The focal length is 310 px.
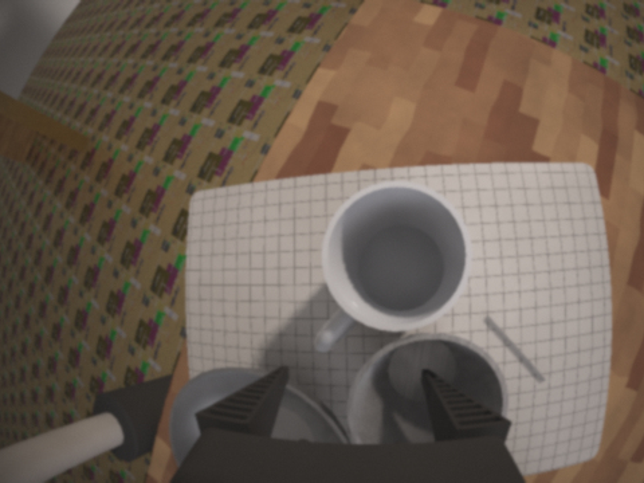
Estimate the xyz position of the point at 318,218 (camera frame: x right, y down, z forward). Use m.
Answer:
(-0.003, -0.019, 0.260)

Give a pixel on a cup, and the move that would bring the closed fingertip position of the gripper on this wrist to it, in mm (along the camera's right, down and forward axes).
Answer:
(401,391), offset (41, 38, 48)

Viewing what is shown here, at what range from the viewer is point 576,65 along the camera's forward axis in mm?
215

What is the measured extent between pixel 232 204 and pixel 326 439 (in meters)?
0.222

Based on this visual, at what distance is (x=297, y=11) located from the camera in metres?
1.101

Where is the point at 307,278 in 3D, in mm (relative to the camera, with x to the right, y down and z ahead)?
(-12, 30, 254)

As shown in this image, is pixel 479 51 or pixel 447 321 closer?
pixel 447 321

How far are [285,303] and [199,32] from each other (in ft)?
5.204

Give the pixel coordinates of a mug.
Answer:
[393,259]

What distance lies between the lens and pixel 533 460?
17.7cm

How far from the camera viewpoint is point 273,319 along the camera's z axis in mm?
257

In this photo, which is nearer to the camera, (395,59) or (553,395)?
(553,395)

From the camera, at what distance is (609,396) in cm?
16.7

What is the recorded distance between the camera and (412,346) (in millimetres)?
220

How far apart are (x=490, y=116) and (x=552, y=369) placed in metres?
0.224

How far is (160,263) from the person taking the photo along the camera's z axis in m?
1.066

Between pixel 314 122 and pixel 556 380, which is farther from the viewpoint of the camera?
pixel 314 122

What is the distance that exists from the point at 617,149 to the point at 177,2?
2.175m

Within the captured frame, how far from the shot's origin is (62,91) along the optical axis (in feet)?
5.463
